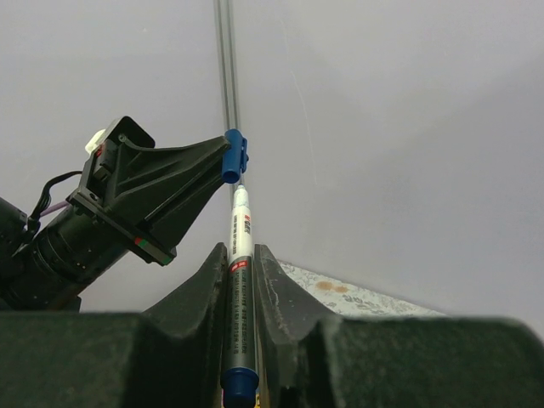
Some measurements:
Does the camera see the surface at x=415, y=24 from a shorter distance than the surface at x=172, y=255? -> no
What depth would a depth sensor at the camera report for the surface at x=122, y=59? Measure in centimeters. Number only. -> 67.8
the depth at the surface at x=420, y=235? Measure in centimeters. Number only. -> 75.2
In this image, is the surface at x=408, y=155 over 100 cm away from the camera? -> no
